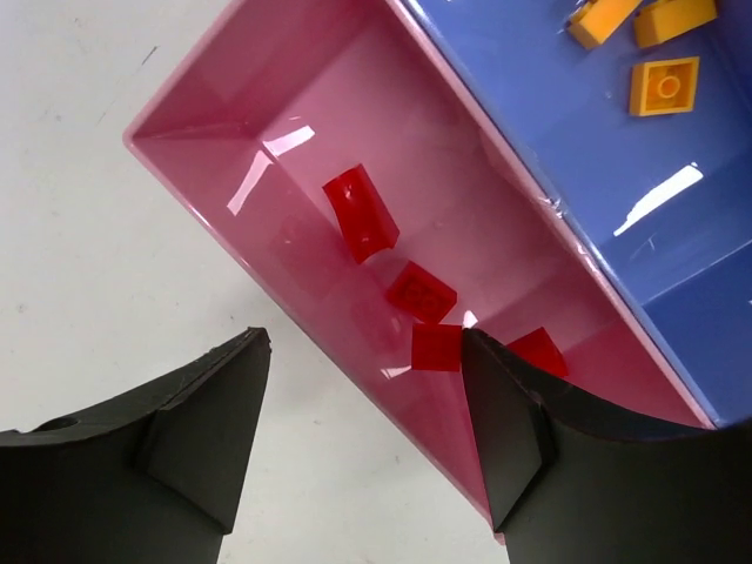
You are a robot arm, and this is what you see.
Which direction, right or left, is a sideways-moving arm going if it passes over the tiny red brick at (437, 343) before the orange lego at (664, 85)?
right
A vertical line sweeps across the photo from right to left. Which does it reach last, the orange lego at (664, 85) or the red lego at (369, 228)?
the red lego
